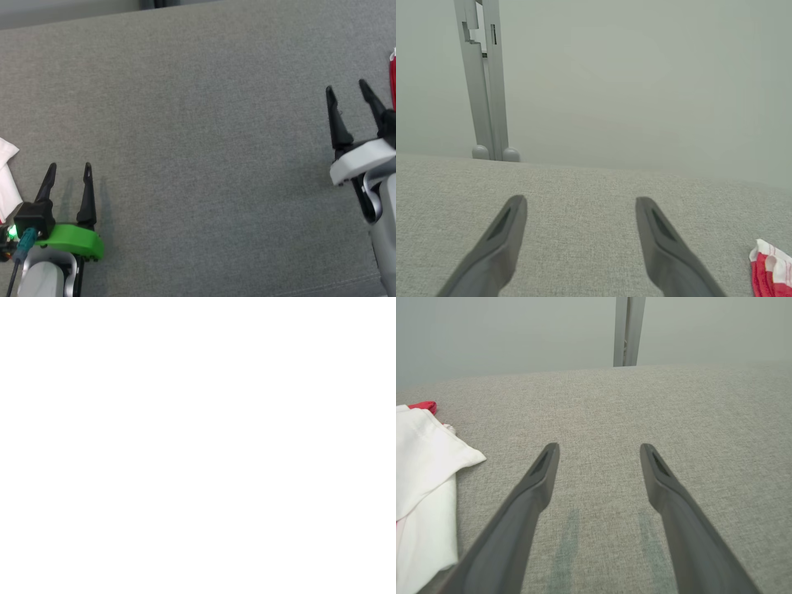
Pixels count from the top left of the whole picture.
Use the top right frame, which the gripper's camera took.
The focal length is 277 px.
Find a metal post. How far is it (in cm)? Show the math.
Position in the image: (485, 70)
Edges: (465, 73), (502, 69)
Size in pixels = √((502 - 465)² + (73 - 69)²) = 37 px
True size ≈ 8.0 cm
Distance from the camera = focal length · true size / size in pixels = 277 · 8.0 / 37 = 59.9 cm
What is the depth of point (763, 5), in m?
0.48
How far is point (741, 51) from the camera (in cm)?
52.1
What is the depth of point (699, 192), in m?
0.33
